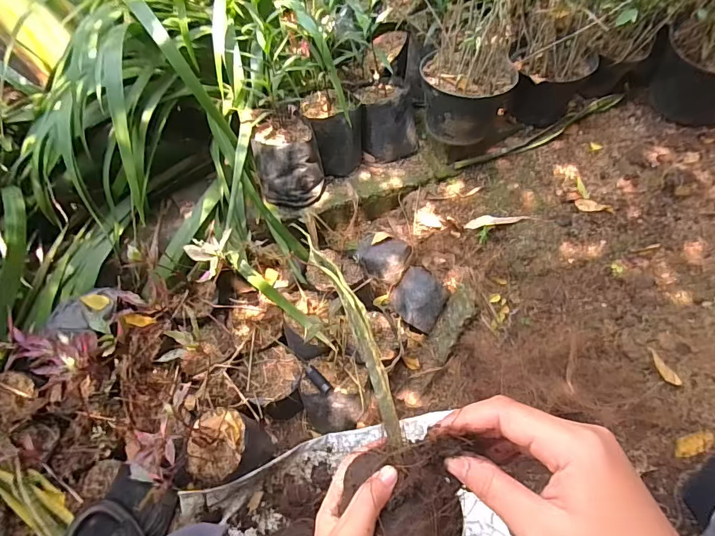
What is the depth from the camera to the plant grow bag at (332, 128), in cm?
91.3
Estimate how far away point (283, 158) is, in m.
0.79
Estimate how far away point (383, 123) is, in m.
0.89
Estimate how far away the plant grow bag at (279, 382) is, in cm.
79.3
